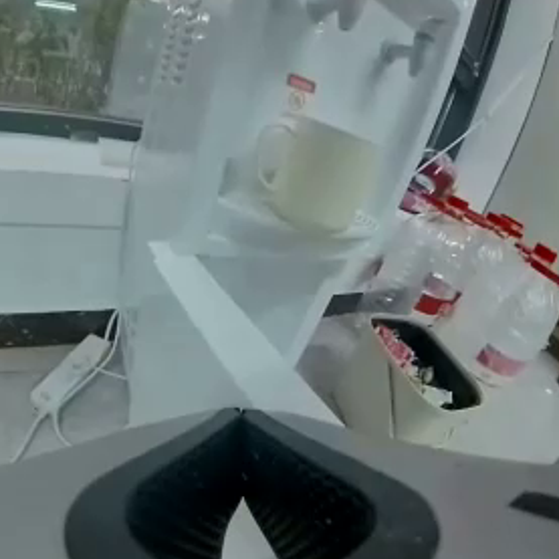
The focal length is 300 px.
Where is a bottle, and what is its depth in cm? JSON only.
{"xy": [521, 325], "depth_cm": 57.3}
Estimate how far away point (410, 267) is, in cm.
97.4
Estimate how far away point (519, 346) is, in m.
0.59
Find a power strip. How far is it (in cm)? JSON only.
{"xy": [51, 392], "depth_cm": 47.9}
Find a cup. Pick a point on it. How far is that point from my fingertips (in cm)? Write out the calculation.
Where the fingertips would meet: at (261, 404), depth ≈ 11.0 cm
Cup: at (319, 178), depth ≈ 24.9 cm
Ahead = object depth - fingertip depth = 24.9 - 11.0 = 13.9 cm
Right of the fingertips ≈ 5.9 cm
Down from the fingertips ≈ -12.7 cm
Total distance = √(ahead² + right² + down²) = √(13.9² + 5.9² + (-12.7)²) = 19.7 cm
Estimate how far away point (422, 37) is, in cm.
24.4
